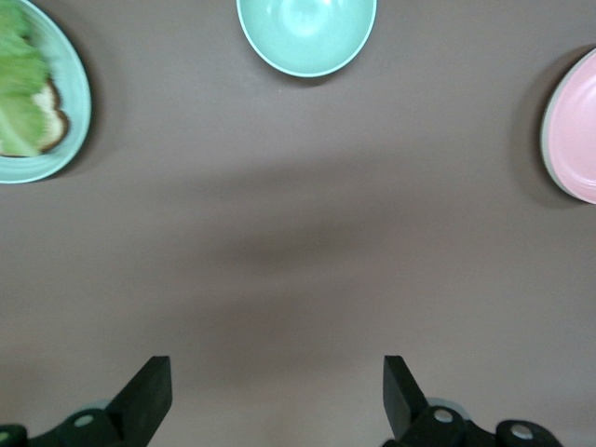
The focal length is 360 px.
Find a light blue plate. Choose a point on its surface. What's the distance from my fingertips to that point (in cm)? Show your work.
Where the fingertips would meet: pixel (278, 363), depth: about 16.4 cm
Light blue plate: pixel (304, 37), depth: about 39.1 cm
Ahead = object depth - fingertip depth = 39.1 - 16.4 = 22.7 cm
Right of the fingertips: about 1.5 cm
Down from the fingertips: about -26.9 cm
Total distance = sqrt(ahead^2 + right^2 + down^2) = sqrt(22.7^2 + 1.5^2 + (-26.9)^2) = 35.2 cm
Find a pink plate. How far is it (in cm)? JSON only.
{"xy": [570, 118], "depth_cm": 43.3}
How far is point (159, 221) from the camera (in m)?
0.453
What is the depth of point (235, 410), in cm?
54.5
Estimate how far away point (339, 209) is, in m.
0.462
